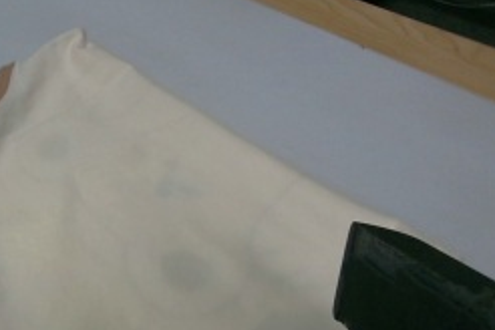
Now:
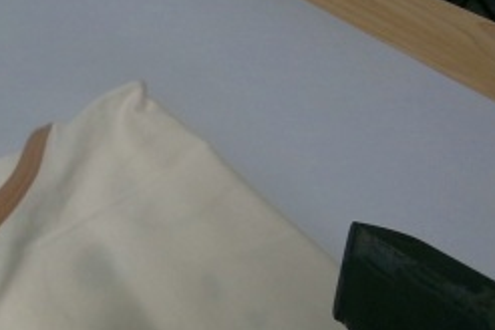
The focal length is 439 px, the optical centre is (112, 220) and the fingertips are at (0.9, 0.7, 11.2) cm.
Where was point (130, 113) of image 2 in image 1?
[74, 50]
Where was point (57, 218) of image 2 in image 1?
[23, 118]
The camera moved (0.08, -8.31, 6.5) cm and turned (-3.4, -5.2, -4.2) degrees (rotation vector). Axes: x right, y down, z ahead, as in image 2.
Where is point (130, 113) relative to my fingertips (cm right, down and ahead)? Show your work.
Same point in image 1: (74, 50)
Lens distortion: small
Corrected for the turn = (74, 50) rotated by (3.4, 5.2, 4.2) degrees = (127, 19)
Disparity in y = 19 - 113 = -94 px
Pixels from centre = 19 - 220 = -201 px
Depth = (focal length · move down - pixels from centre · move ahead) / disparity = (439 · (-8.31) - (-201) · 6.5) / (-94) = (-3648.09 - (-1306.5)) / (-94) = -2341.59 / (-94) = 24.9 cm
Right of the camera = (x - centre x) · depth / focal length = (130 - 112) · 24.9 / 439 = 1.0 cm
Down from the camera = (y - centre y) · depth / focal length = (113 - 220) · 24.9 / 439 = -6.1 cm
From the fingertips = (right, down, depth) - fingertips = (1.0, -6.1, 24.9) - (0.9, 0.7, 11.2) = (0.1, -6.8, 13.7) cm
Is that point where the fingertips would close? no
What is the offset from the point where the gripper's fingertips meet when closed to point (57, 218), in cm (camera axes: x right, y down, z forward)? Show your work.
Same point in image 1: (23, 118)
Lens distortion: small
Corrected for the turn = (23, 118) rotated by (3.4, 5.2, 4.2) degrees = (71, 87)
Disparity in y = 87 - 218 = -131 px
Pixels from centre = 87 - 220 = -133 px
Depth = (focal length · move down - pixels from centre · move ahead) / disparity = (439 · (-8.31) - (-133) · 6.5) / (-131) = (-3648.09 - (-864.5)) / (-131) = -2783.59 / (-131) = 21.2 cm
Right of the camera = (x - centre x) · depth / focal length = (57 - 112) · 21.2 / 439 = -2.7 cm
Down from the camera = (y - centre y) · depth / focal length = (218 - 220) · 21.2 / 439 = -0.1 cm
From the fingertips = (right, down, depth) - fingertips = (-2.7, -0.1, 21.2) - (0.9, 0.7, 11.2) = (-3.6, -0.8, 10.0) cm
Is that point where the fingertips would close? no
